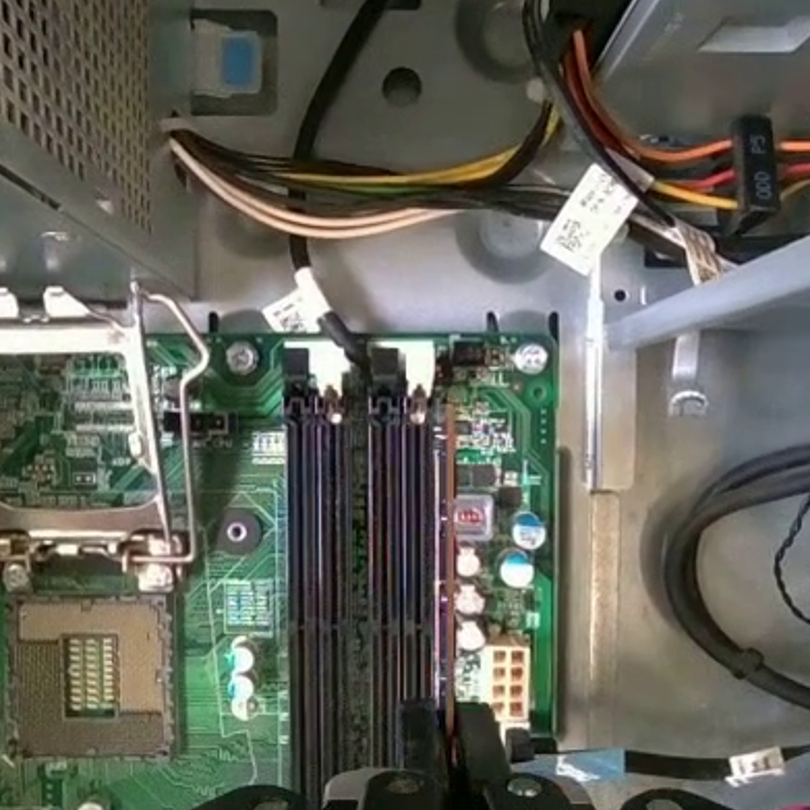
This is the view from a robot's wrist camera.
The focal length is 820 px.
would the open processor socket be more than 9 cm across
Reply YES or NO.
NO
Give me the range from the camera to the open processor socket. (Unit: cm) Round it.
About 21 cm from the camera.
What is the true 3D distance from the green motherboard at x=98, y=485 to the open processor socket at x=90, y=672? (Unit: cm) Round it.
That's roughly 5 cm.
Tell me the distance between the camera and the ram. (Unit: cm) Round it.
Estimated at 20 cm.
